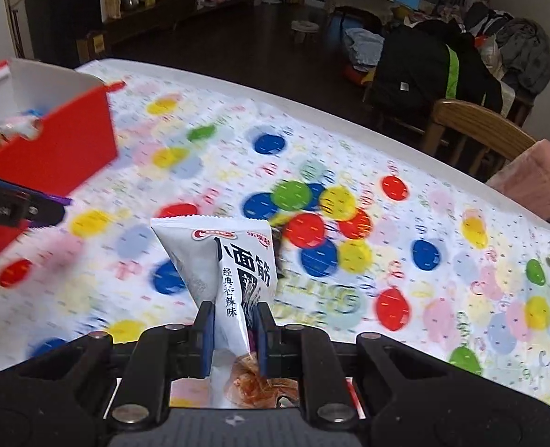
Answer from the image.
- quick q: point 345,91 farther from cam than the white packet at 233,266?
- yep
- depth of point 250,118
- 0.50 m
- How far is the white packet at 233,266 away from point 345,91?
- 2.36 m
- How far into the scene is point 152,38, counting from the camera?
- 2.68 m
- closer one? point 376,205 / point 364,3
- point 376,205
